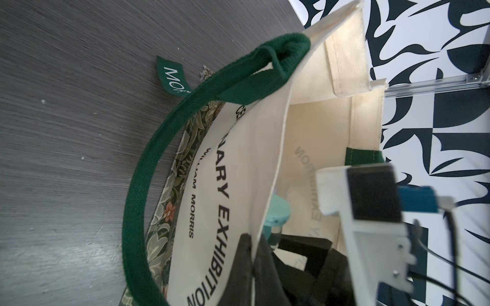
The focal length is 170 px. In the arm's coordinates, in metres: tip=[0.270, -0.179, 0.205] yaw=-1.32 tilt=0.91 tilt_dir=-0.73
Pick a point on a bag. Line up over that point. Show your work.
Bag: at (225, 177)
Going straight down, the gripper lands at: (210, 226)
Gap right in the image ~ 0.001 m
Gap up in the image ~ 0.034 m
Image right, in the arm's axes = (cos(yaw), sin(yaw)) = (cos(-1.32), sin(-1.32)) = (0.248, -0.969)
Image up, in the arm's axes = (-sin(yaw), cos(yaw)) = (0.969, 0.248)
Move = gap right * image right + gap up * image up = 0.001 * (0.248, -0.969) + 0.034 * (0.969, 0.248) = (0.033, 0.007) m
Goal = tip + move = (0.270, -0.179) + (0.033, 0.007) = (0.303, -0.172) m
Length of the move = sqrt(0.033**2 + 0.007**2) = 0.034 m
Lined up before moving (within 0.02 m)? 0.034 >= 0.02, so no
